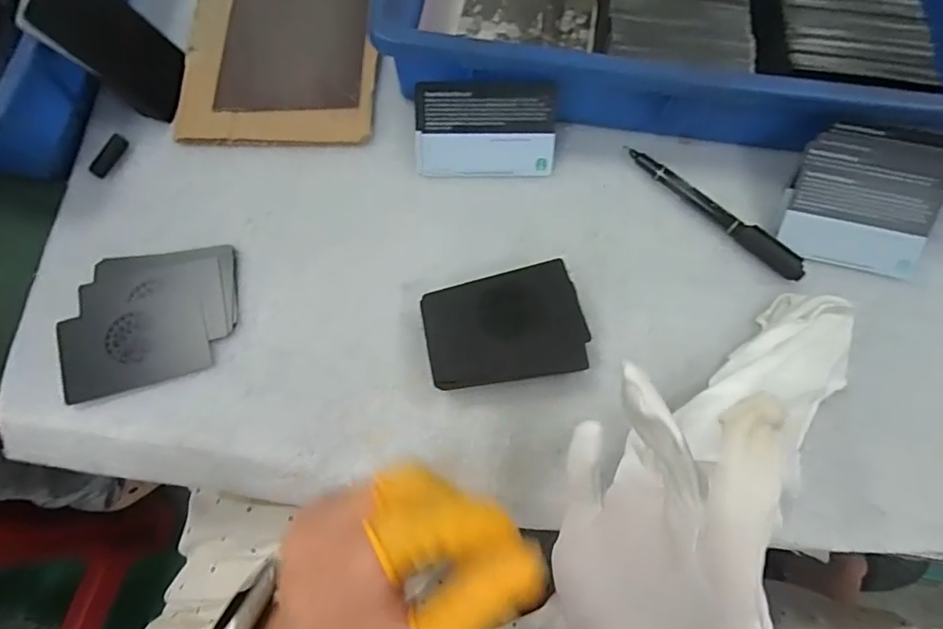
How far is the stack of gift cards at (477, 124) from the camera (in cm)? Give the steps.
Edge pixels: (415, 130), (555, 130)
True size: about 9.0 cm
Apparent size = 555 - 415 = 140 px
Focal length: about 530 px
Depth = focal length * true size / apparent size = 530 * 9.0 / 140 = 34.1 cm
